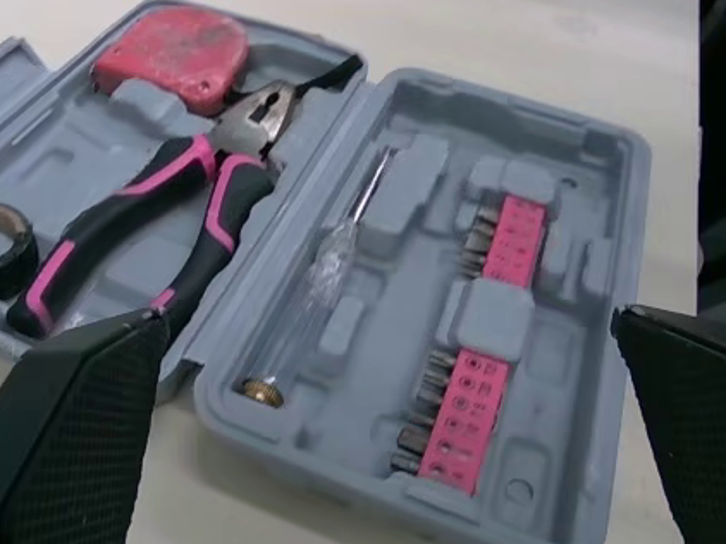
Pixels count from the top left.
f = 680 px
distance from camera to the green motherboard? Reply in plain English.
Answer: I can't see the green motherboard here.
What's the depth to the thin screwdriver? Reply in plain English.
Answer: The distance from the camera to the thin screwdriver is 240mm.
